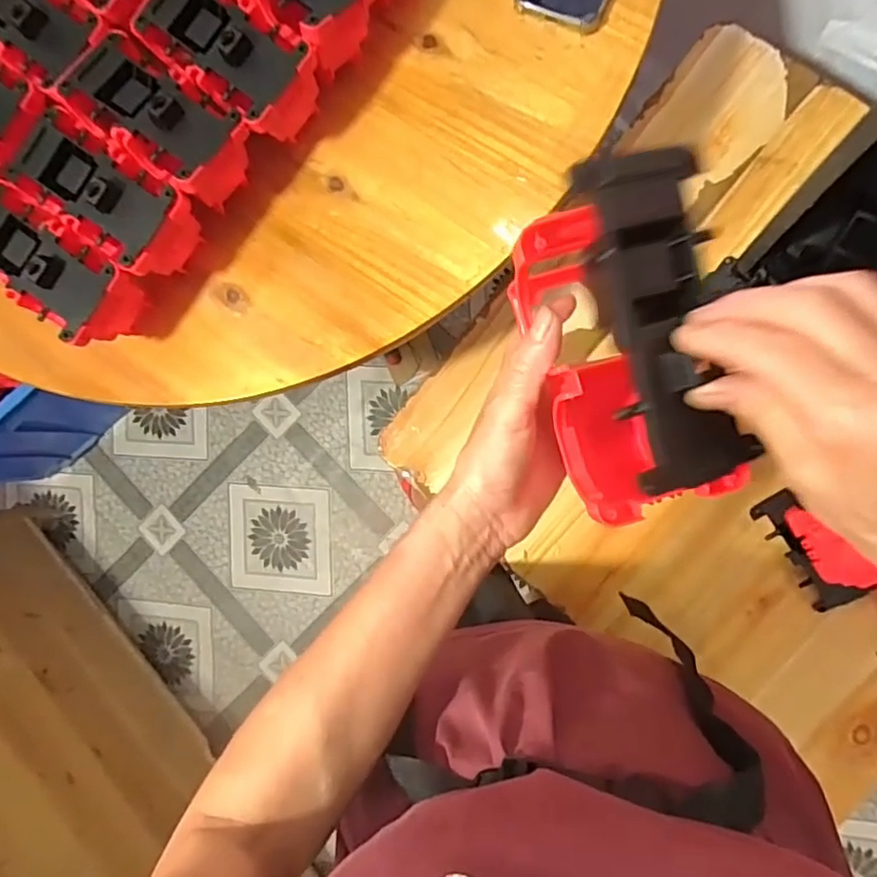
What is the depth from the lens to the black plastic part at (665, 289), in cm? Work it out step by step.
Opposite edges: (627, 155), (702, 486)
True size across the view ≈ 15.4 cm
Size in pixels = √((702 - 627)² + (486 - 155)²) = 339 px
Focal length ≈ 610 px
Distance = focal length · true size / size in pixels = 610 · 15.4 / 339 = 27.7 cm
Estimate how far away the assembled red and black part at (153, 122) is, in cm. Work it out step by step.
Opposite edges: (78, 62), (242, 182)
True size across the view ≈ 18.4 cm
Size in pixels = √((242 - 78)² + (182 - 62)²) = 203 px
Distance = focal length · true size / size in pixels = 610 · 18.4 / 203 = 55.3 cm
